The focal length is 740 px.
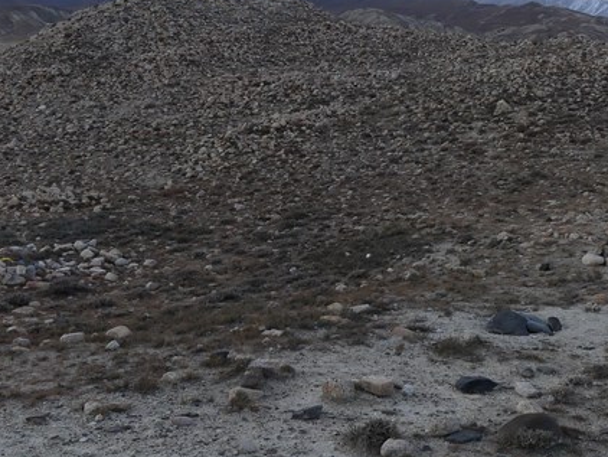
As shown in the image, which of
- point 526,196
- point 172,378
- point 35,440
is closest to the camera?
point 35,440

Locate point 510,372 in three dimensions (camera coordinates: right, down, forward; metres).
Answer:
(2.29, 1.59, 7.99)

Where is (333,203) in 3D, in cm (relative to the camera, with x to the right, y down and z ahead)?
(72, -57, 1756)

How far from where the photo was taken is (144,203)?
1893 cm

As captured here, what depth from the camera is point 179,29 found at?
3362cm

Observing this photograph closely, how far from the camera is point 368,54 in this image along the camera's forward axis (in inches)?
1256

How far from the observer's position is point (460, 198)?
1688 centimetres

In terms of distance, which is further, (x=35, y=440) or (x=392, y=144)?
(x=392, y=144)

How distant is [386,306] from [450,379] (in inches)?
111

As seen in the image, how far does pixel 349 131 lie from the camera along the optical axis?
74.7 ft

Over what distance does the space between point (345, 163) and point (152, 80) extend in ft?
38.4

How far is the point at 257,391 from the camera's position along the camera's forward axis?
7.84 metres

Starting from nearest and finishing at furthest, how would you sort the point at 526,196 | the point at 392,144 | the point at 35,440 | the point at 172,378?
1. the point at 35,440
2. the point at 172,378
3. the point at 526,196
4. the point at 392,144

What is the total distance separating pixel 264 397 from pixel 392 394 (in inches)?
52.3

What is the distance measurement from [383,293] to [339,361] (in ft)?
9.35

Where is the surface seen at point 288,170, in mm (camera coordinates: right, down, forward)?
(-376, -1543, 20261)

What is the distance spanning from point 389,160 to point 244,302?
973 cm

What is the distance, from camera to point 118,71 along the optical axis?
29.9 m

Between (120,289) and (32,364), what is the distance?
3.80 meters

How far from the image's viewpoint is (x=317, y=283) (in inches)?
491

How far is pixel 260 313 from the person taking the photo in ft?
35.1

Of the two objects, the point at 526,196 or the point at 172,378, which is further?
the point at 526,196
